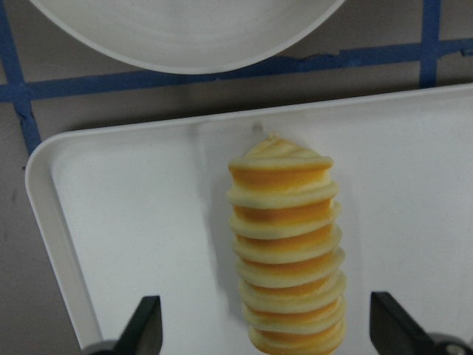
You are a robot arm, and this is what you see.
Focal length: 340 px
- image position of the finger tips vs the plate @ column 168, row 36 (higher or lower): Lower
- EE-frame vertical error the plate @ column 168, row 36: 129 mm up
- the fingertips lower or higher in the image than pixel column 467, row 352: Higher
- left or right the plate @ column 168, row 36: Left
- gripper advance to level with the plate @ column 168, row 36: 37 mm
